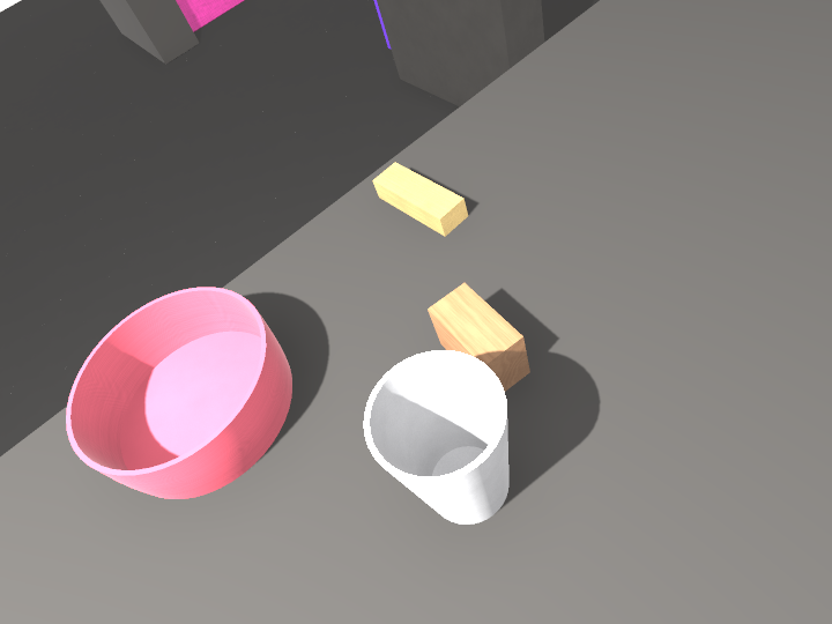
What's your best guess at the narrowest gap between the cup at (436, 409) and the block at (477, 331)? 25 mm
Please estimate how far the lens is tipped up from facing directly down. 39°
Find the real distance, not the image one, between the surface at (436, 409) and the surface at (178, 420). 195 mm
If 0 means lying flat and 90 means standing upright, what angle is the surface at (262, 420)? 86°
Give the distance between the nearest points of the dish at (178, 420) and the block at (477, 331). 100 mm
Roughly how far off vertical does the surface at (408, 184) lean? 90°
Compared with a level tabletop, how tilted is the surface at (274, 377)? 88°
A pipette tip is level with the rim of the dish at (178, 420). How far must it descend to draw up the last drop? 45 mm
